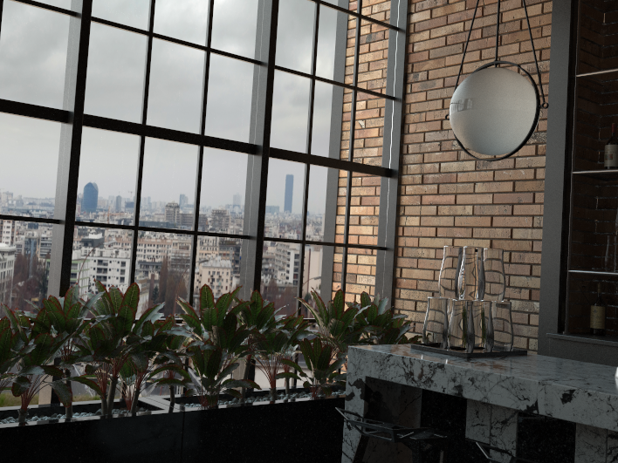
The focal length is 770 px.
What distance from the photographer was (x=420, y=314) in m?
5.28

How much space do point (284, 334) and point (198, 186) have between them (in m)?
0.99

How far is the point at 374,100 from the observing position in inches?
213

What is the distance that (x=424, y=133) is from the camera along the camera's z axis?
5.36 m

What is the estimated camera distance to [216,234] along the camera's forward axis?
451 cm

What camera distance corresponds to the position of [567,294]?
4545 millimetres

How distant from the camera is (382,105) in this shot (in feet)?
18.0

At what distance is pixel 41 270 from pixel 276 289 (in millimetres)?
1541

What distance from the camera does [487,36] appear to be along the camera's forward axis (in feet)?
16.5

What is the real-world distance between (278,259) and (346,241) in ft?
1.96

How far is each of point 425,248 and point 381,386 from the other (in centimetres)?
236

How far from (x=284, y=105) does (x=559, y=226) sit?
180cm

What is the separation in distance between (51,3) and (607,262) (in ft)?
11.0

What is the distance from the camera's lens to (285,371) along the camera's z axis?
4.37 meters

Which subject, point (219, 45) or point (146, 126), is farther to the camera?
point (219, 45)

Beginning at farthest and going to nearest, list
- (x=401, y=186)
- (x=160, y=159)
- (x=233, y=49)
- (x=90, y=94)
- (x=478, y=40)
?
1. (x=401, y=186)
2. (x=478, y=40)
3. (x=233, y=49)
4. (x=160, y=159)
5. (x=90, y=94)

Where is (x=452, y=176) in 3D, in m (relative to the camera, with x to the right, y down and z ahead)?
(0.94, -0.36, 5.16)

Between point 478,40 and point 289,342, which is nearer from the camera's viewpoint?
point 289,342

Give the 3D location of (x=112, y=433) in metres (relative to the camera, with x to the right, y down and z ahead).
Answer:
(-0.88, 0.91, 3.45)

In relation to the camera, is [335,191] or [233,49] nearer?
[233,49]

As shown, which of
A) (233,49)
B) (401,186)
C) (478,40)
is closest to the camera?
(233,49)

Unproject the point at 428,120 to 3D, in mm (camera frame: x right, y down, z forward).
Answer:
(815, -761, 5346)

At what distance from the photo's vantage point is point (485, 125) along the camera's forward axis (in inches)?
114
